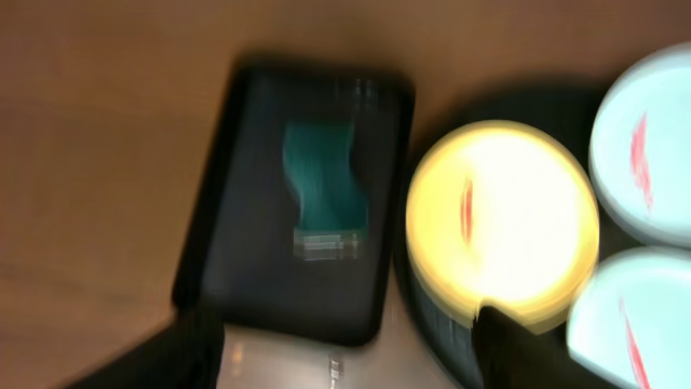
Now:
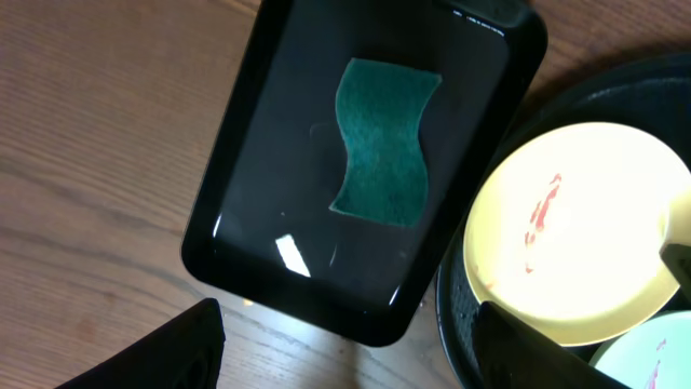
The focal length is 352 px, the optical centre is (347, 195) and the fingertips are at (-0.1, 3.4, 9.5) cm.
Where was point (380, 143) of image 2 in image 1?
[321, 177]
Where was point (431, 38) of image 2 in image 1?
[342, 105]
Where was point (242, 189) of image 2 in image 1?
[222, 247]
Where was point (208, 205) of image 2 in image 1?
[194, 262]
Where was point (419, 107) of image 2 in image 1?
[344, 147]
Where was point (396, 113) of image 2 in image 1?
[328, 155]
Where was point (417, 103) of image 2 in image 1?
[341, 145]
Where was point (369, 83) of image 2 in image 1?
[303, 139]
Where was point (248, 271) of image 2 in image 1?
[236, 313]
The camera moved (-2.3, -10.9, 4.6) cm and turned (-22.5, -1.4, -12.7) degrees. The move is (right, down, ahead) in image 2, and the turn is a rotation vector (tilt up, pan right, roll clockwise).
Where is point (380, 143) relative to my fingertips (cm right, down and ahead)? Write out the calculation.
Match in image 1: (321, 177)
Lens distortion: small
Without the rotation = (321, 177) rotated by (22.5, 1.4, 12.7) degrees = (349, 24)
Parallax in y = 24 - 143 = -119 px
Pixels from centre = 24 - 195 = -171 px
Depth = (focal length * move down - pixels from centre * move ahead) / parallax = (352 * (-10.9) - (-171) * 4.6) / (-119) = (-3836.8 - (-786.6)) / (-119) = -3050.2 / (-119) = 25.6 cm
Right of the camera = (x - centre x) * depth / focal length = (380 - 347) * 25.6 / 352 = 2.4 cm
Down from the camera = (y - centre y) * depth / focal length = (143 - 195) * 25.6 / 352 = -3.8 cm
Offset = (right, down, depth) - fingertips = (2.4, -3.8, 25.6) - (-0.1, 3.4, 9.5) = (2.5, -7.2, 16.1) cm
Between the fingers? no
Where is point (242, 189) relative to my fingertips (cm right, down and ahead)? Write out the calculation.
Match in image 1: (222, 247)
Lens distortion: small
Without the rotation = (222, 247) rotated by (22.5, 1.4, 12.7) degrees = (235, 79)
Parallax in y = 79 - 189 = -110 px
Pixels from centre = 79 - 195 = -116 px
Depth = (focal length * move down - pixels from centre * move ahead) / parallax = (352 * (-10.9) - (-116) * 4.6) / (-110) = (-3836.8 - (-533.6)) / (-110) = -3303.2 / (-110) = 30.0 cm
Right of the camera = (x - centre x) * depth / focal length = (242 - 347) * 30.0 / 352 = -8.9 cm
Down from the camera = (y - centre y) * depth / focal length = (189 - 195) * 30.0 / 352 = -0.5 cm
Offset = (right, down, depth) - fingertips = (-8.9, -0.5, 30.0) - (-0.1, 3.4, 9.5) = (-8.8, -3.9, 20.5) cm
Between the fingers? no
